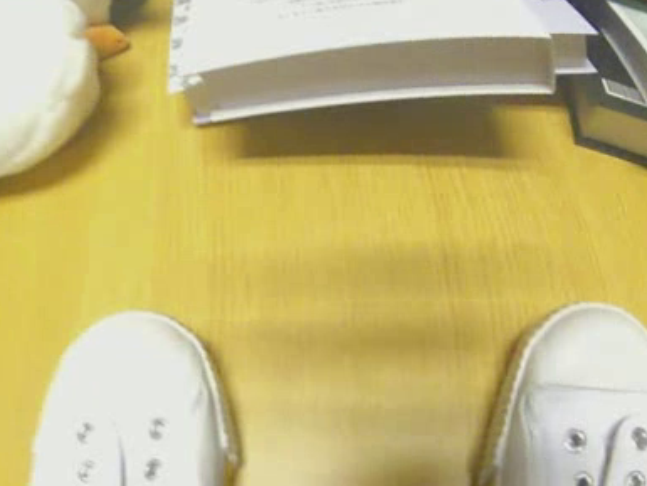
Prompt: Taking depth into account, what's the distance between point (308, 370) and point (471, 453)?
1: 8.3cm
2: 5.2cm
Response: 1

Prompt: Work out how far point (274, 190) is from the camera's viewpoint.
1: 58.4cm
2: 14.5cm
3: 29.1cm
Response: 3

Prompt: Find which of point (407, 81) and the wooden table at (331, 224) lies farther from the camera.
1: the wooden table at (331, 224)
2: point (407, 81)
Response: 1

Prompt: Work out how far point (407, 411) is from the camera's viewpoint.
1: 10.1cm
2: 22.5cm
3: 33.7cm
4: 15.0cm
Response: 2

